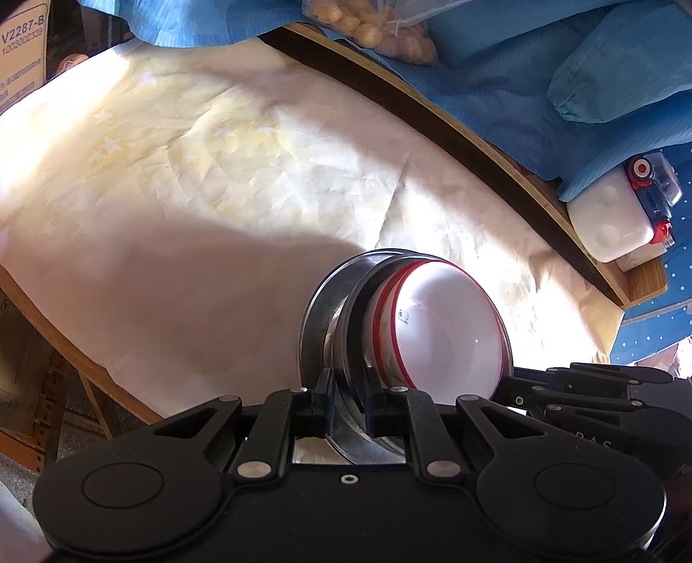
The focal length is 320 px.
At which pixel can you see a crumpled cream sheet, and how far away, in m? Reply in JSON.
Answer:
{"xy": [242, 182], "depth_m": 0.240}

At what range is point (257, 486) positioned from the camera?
5.4 centimetres

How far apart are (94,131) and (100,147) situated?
2.6cm

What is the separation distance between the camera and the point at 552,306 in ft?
1.144

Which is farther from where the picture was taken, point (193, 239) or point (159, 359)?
point (193, 239)

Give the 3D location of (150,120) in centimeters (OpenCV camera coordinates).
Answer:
(-18.0, -16.1, 22.0)

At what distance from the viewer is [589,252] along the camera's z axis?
1.044 feet

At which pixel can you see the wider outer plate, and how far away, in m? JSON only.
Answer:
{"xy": [314, 320], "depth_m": 0.182}

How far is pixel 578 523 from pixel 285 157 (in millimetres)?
298

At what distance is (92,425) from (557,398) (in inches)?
31.59

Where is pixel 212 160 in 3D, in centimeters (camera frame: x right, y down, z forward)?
(-11.3, -11.4, 23.4)

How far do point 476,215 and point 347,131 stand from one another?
0.172 metres

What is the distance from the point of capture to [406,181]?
313 millimetres

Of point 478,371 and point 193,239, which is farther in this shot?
point 193,239

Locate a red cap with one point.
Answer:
(660, 231)

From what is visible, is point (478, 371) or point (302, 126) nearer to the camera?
point (478, 371)

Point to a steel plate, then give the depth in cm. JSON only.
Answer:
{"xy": [347, 328], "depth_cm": 15.5}

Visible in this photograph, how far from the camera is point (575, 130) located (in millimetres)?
283

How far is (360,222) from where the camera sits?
0.892 feet

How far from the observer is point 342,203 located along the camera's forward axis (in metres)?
0.271

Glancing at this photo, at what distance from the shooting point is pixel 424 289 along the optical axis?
0.179 m
